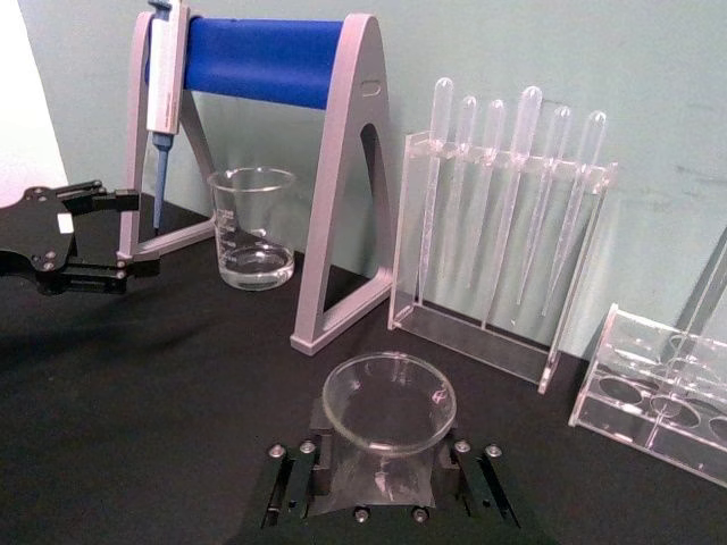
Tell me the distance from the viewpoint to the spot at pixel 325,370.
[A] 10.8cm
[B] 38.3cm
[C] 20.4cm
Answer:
B
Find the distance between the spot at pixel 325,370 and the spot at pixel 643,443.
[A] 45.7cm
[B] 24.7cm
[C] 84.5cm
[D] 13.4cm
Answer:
B
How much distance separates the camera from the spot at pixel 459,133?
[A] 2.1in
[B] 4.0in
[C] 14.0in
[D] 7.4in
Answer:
C
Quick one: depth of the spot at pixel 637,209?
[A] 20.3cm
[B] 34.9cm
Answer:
B
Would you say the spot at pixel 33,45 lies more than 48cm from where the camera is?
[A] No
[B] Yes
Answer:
B
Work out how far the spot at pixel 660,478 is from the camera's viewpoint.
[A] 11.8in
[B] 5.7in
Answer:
A
